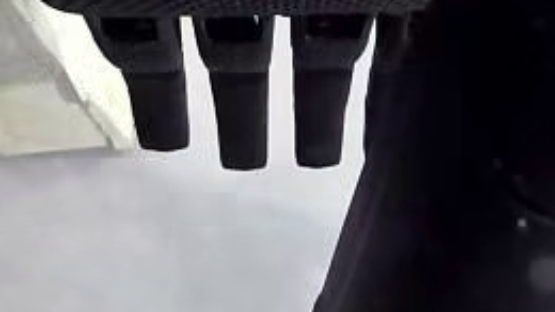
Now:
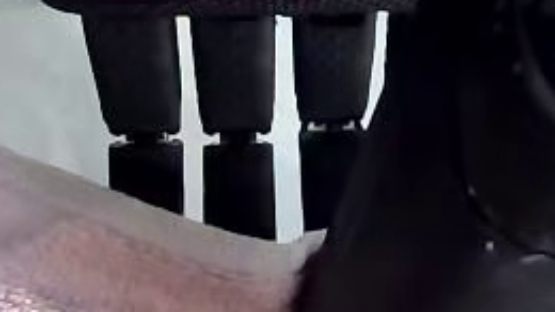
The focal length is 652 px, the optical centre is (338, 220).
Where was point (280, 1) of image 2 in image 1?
on the gripper
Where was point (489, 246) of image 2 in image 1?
on the gripper
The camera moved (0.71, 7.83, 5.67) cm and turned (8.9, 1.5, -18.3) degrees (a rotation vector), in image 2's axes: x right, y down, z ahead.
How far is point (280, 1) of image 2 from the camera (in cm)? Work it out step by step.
In image 1: it moves with the camera, so can't triangulate
Estimated depth ≈ 8.1 cm
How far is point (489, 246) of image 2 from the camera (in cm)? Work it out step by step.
In image 1: it moves with the camera, so can't triangulate
Estimated depth ≈ 5.3 cm
